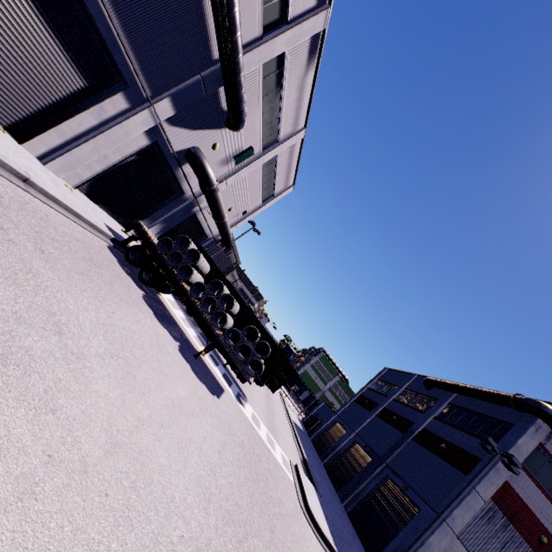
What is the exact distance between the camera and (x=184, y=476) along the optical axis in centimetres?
589

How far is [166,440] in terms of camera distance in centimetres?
623

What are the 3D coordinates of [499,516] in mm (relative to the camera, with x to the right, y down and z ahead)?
(13070, 14097, 16275)

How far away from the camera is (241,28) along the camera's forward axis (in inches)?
464

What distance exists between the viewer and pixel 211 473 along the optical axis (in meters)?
7.05

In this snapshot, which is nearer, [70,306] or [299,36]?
[70,306]

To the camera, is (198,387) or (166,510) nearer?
(166,510)

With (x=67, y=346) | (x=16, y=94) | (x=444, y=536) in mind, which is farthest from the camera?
(x=444, y=536)

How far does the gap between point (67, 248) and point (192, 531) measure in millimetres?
7980

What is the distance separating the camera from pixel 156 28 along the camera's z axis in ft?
32.1

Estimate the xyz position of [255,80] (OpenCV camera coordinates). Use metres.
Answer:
(-1.08, -10.23, 14.58)

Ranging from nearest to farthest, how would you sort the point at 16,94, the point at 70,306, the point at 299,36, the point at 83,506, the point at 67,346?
the point at 83,506
the point at 67,346
the point at 70,306
the point at 16,94
the point at 299,36

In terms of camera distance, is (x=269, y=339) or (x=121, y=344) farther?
(x=269, y=339)

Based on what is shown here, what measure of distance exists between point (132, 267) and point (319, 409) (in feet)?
137

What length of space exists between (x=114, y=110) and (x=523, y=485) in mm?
29283

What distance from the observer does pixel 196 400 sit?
9593 millimetres

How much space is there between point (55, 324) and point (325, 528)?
46.1 feet

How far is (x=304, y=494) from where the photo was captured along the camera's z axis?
1352 cm

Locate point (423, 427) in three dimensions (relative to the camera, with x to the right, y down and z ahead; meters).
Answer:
(12.97, 13.29, 24.46)

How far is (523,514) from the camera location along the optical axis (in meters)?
16.4

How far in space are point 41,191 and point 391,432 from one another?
3162cm

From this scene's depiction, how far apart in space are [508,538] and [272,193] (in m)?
29.8

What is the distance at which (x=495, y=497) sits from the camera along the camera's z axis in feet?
54.1
